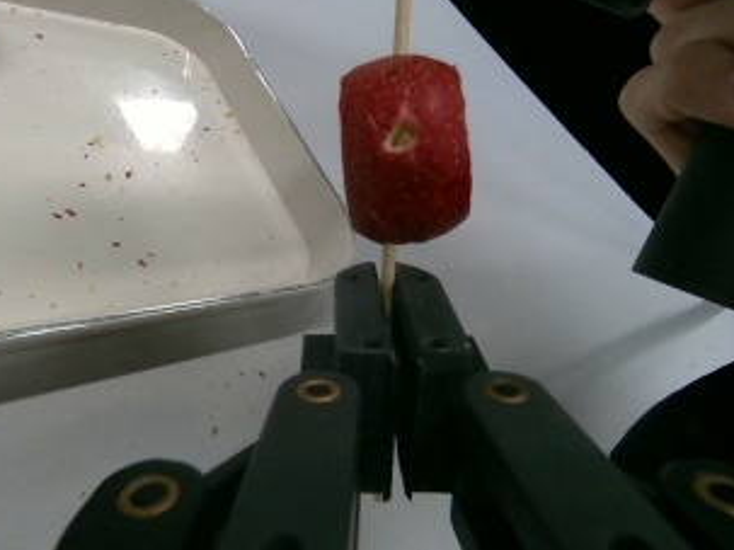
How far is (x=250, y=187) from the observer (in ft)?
0.607

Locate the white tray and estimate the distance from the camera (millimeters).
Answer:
(56,170), 143 millimeters

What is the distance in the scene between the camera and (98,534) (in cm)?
4.9

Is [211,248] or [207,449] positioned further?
[211,248]

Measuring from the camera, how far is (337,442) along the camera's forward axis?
60 millimetres

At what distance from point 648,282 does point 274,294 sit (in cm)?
28.0

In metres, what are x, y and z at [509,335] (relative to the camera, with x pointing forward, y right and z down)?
(0.222, 0.058, 0.025)

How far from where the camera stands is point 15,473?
98 mm

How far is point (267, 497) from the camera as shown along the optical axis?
2.03 inches

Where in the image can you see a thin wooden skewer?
(403,18)

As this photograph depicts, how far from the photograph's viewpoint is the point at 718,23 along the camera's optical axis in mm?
113

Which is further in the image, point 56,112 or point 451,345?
point 56,112

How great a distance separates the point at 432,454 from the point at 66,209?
0.118m

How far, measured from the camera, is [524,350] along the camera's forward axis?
0.722 ft

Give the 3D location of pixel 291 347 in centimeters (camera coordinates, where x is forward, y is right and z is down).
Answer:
(15.5, -2.3, 2.2)

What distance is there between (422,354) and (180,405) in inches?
3.04

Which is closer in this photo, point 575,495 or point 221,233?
point 575,495

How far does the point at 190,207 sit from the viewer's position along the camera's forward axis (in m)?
0.163

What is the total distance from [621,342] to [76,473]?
0.817 ft
